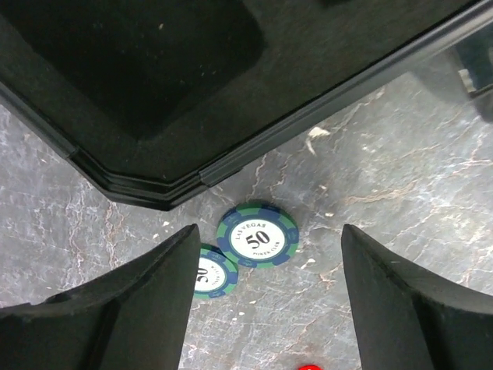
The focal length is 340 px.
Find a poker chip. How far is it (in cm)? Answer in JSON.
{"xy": [256, 230], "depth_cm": 15.9}
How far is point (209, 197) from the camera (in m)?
0.153
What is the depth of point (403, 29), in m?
0.063
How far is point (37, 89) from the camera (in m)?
0.074
